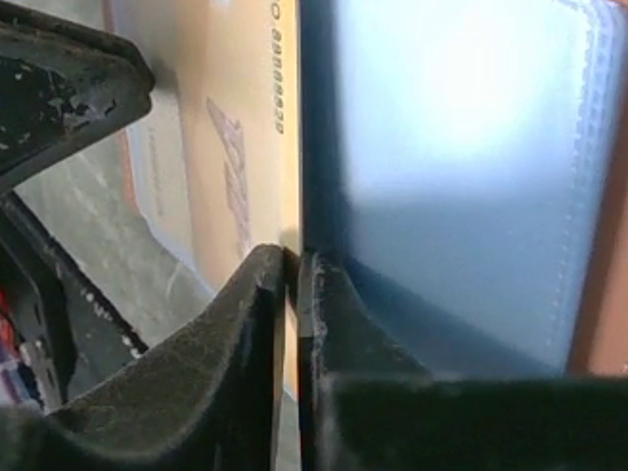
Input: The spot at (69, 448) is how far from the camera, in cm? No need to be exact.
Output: approximately 4 cm
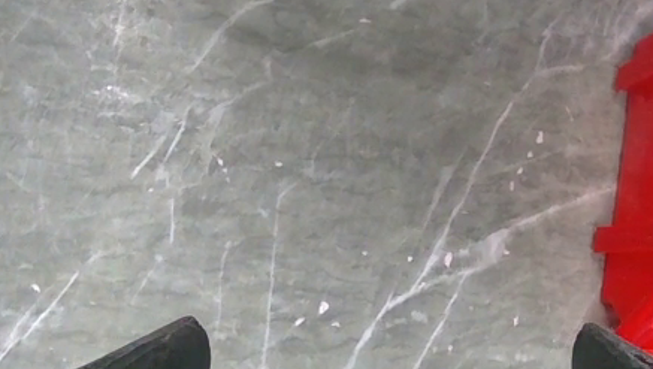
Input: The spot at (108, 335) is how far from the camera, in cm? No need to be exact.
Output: approximately 30 cm
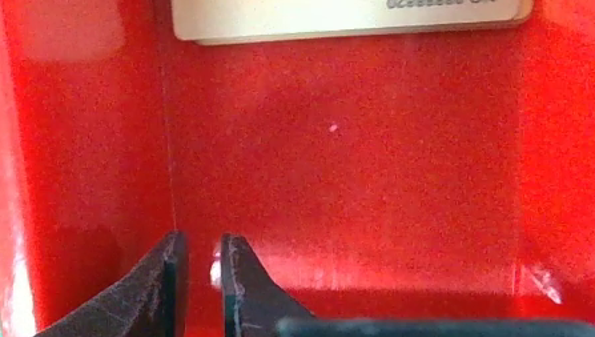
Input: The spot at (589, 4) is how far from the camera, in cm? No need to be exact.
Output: approximately 13 cm
